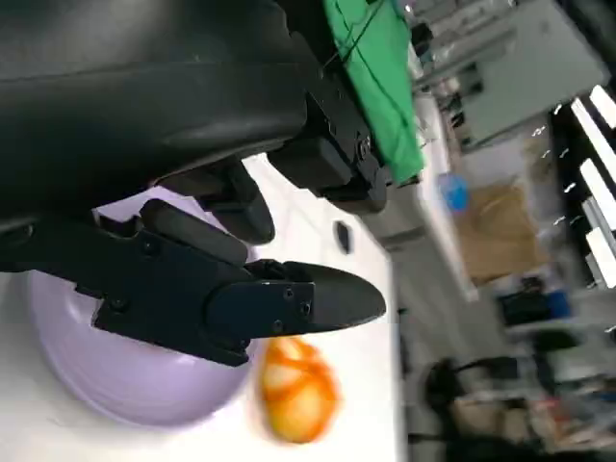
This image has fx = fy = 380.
Distance of the bread located at (298, 390) relative to the plate located at (115, 375)?
[A] 162 mm [B] 342 mm
[A] 162 mm
How much extra distance from the camera does the spot at (465, 266) have compared with the bread located at (298, 390)?
[A] 2855 mm [B] 875 mm [C] 1925 mm [D] 1298 mm
[B] 875 mm
Which of the plate located at (115, 375) and the spot at (395, 44) is the camera farther from?
[A] the plate located at (115, 375) [B] the spot at (395, 44)
[B] the spot at (395, 44)
